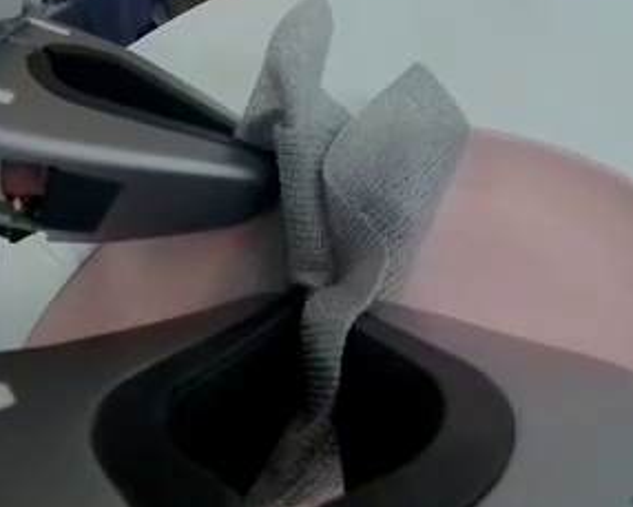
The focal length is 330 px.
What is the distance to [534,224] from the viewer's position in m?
0.121

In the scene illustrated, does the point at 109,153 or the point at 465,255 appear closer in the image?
the point at 109,153

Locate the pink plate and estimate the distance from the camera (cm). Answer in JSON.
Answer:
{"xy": [603, 262], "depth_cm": 10.9}

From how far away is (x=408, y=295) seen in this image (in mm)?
125

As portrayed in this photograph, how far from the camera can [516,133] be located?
0.469 feet

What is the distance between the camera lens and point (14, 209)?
72mm

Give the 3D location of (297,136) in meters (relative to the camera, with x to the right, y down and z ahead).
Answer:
(-0.007, -0.040, 0.111)

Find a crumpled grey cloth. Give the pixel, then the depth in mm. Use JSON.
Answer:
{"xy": [346, 164], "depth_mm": 112}

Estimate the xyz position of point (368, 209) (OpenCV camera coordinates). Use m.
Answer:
(0.018, -0.015, 0.115)

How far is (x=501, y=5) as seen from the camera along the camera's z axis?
0.183 meters

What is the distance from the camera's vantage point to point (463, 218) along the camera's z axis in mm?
128

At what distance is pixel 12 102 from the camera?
5.8 centimetres

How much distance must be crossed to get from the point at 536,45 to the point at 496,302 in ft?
0.561

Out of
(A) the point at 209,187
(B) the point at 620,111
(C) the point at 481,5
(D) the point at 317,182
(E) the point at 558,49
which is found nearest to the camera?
(A) the point at 209,187

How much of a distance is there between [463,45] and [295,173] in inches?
6.17

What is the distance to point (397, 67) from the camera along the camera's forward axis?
0.175 m

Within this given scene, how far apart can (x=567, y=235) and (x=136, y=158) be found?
5.89 inches

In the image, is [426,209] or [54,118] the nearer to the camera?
[54,118]

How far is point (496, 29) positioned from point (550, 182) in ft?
0.436
